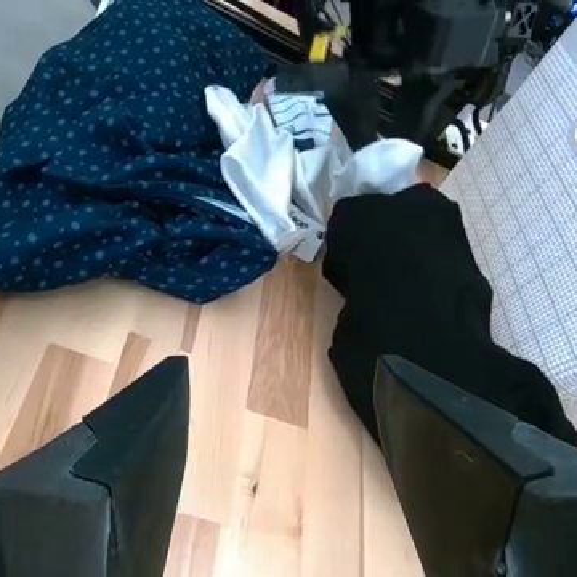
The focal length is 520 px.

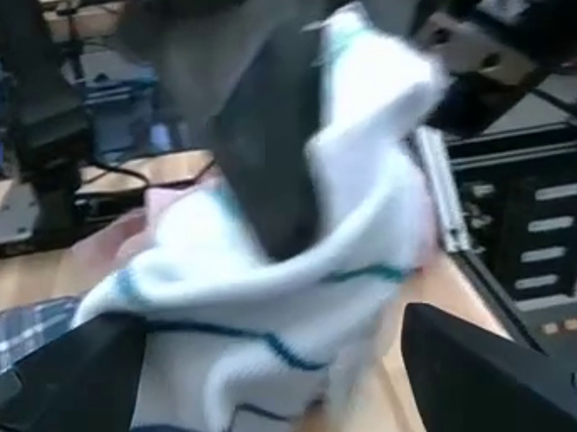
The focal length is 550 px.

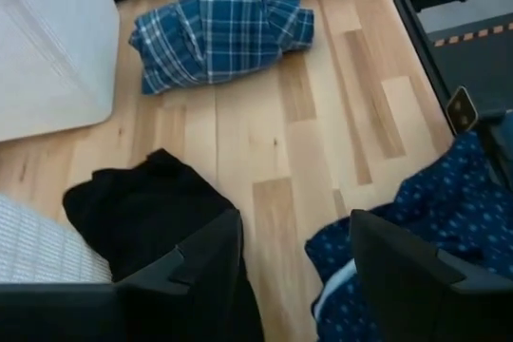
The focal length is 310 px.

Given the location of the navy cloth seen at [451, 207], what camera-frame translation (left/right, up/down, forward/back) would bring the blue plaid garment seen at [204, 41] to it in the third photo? Right: 9.3 inches; down: 7.7 inches; back: 4.7 inches.
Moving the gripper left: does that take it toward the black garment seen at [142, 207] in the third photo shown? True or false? True.
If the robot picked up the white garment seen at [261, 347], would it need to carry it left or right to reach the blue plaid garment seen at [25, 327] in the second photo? Left.
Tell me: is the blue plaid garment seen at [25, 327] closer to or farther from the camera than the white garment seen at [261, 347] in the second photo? Farther.
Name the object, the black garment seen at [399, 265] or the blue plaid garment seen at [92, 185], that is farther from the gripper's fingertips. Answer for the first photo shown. The black garment.
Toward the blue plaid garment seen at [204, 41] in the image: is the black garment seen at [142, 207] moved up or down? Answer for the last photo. Up.
